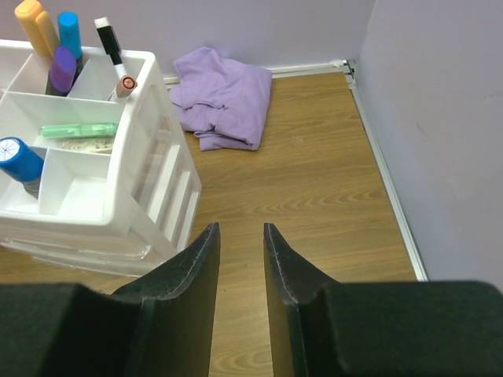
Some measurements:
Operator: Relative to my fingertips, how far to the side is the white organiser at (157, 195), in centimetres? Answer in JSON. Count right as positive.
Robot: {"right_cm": -10.5}
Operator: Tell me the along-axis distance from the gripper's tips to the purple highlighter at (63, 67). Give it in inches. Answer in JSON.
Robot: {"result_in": 6.5}
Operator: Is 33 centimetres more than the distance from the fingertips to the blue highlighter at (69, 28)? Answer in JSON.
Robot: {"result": true}
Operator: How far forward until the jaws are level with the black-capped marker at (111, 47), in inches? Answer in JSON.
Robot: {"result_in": 8.2}
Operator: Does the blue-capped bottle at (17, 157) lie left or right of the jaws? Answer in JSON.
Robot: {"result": "left"}
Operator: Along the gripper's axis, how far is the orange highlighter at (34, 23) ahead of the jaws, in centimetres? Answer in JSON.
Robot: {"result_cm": 18.7}
